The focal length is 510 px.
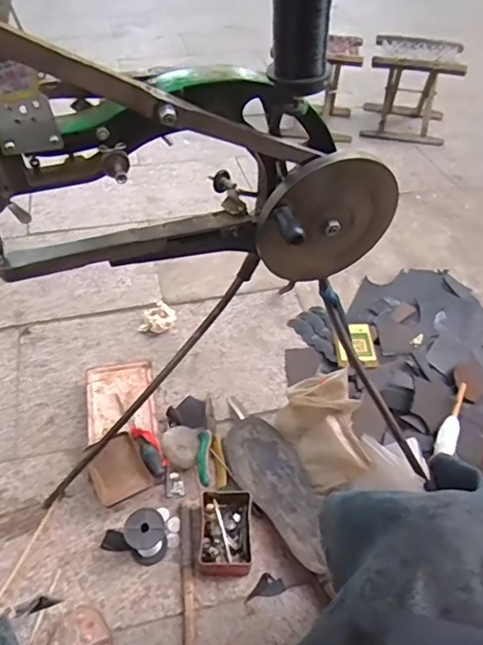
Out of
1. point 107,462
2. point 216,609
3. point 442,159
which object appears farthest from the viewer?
point 442,159

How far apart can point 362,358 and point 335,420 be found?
0.641 feet

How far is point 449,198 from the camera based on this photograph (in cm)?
135.9

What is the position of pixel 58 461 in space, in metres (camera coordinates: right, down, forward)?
(-0.323, 0.244, 0.898)

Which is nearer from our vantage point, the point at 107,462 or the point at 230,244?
the point at 230,244

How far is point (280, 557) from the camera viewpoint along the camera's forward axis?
80.6cm

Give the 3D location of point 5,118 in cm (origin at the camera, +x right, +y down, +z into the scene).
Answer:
(-19.1, -16.5, 41.4)

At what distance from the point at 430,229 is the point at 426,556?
3.539 ft

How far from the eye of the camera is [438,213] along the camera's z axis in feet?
4.384

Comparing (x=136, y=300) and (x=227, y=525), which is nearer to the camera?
(x=227, y=525)

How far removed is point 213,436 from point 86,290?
0.461 m

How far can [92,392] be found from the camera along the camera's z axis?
0.940 metres

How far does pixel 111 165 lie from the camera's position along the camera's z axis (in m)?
0.458

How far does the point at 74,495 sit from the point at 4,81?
0.677 m

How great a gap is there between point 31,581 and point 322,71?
80.6 cm

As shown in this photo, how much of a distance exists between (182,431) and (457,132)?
134.6 centimetres

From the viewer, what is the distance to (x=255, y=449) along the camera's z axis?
0.885m

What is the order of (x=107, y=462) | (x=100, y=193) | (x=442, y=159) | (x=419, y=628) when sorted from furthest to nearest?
(x=442, y=159)
(x=100, y=193)
(x=107, y=462)
(x=419, y=628)

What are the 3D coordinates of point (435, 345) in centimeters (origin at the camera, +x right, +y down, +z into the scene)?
(37.5, 4.4, 98.6)

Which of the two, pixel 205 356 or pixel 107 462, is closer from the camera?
pixel 107 462

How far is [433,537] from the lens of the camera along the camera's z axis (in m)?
0.382

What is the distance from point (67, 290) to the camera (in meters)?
1.136

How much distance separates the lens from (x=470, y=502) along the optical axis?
1.285ft
